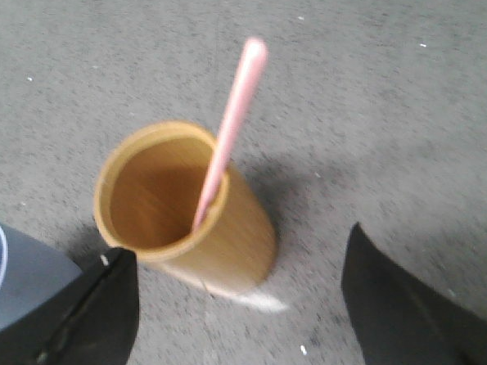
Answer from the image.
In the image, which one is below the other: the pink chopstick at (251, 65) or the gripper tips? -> In the image, the gripper tips are below the pink chopstick at (251, 65).
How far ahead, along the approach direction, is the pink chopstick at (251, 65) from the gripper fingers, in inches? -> 2.3 in ahead.
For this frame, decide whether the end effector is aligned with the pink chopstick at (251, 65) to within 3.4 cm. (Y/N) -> N.
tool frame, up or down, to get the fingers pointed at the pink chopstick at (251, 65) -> Move up.
